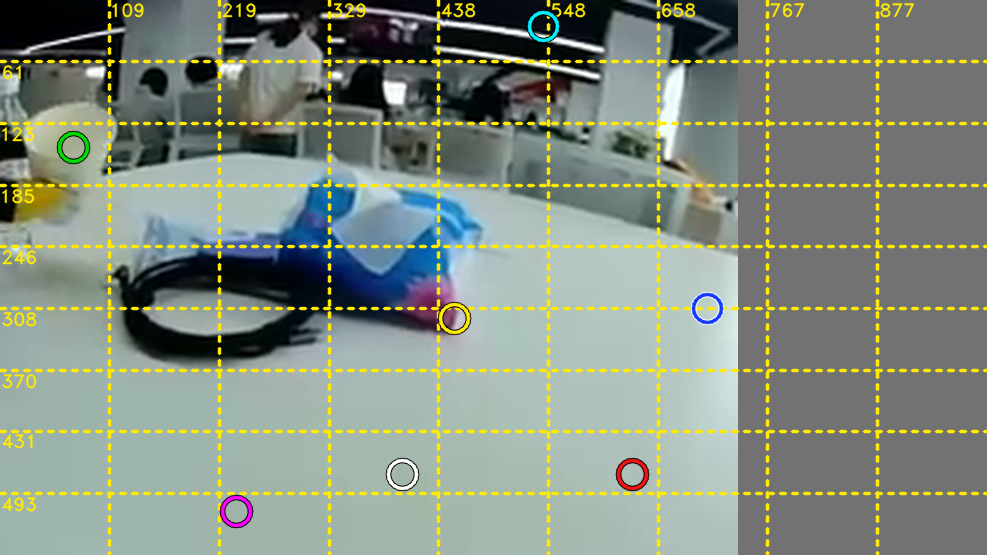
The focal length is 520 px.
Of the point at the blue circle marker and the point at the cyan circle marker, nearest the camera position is the point at the blue circle marker.
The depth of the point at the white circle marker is 22.3 centimetres.
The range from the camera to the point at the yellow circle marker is 38.3 centimetres.
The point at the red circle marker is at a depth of 23.8 centimetres.
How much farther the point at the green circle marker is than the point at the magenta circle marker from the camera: 18.8 centimetres.
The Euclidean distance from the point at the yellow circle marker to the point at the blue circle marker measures 40.4 centimetres.
